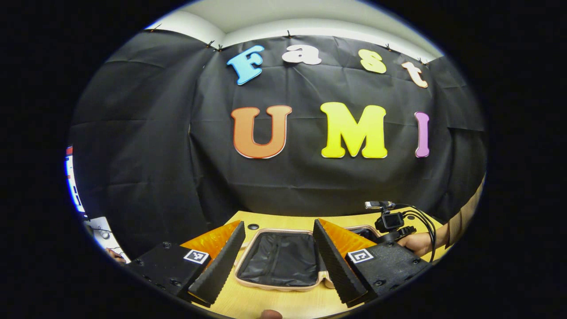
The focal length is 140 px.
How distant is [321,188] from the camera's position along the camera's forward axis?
2.030ft

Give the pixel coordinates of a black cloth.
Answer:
[145,145]

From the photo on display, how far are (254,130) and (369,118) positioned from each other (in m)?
0.56

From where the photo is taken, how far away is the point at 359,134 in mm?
570

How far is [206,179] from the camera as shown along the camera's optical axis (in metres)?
0.68

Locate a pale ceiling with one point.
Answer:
(286,14)

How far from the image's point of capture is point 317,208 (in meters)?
0.63

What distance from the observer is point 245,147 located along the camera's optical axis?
654 mm

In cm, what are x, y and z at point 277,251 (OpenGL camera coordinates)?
(-1.6, -32.1, -35.6)

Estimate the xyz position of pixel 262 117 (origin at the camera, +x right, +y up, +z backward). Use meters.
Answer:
(-0.099, 0.238, -0.642)

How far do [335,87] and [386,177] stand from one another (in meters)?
0.58

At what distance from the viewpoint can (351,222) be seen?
56.2cm

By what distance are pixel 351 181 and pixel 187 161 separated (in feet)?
2.78

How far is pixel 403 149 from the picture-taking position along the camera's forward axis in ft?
1.75

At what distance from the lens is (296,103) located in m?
0.62

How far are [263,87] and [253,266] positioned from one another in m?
0.84
